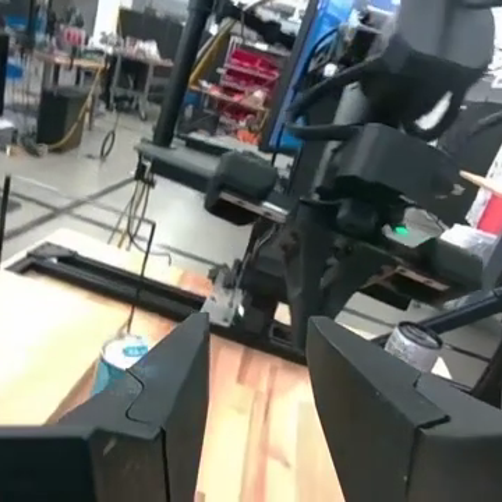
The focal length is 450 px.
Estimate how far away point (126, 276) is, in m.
0.74
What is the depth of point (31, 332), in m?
0.52
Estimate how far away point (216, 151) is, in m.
1.22
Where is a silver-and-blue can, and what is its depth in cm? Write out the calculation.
Location: (123, 350)
Edge pixels: (95, 379), (138, 336)
Span in the image = √((138 - 95)² + (379 - 336)²) = 61 px
True span ≈ 5.1 cm
Depth = focal length · true span / span in the image = 450 · 5.1 / 61 = 37.6 cm
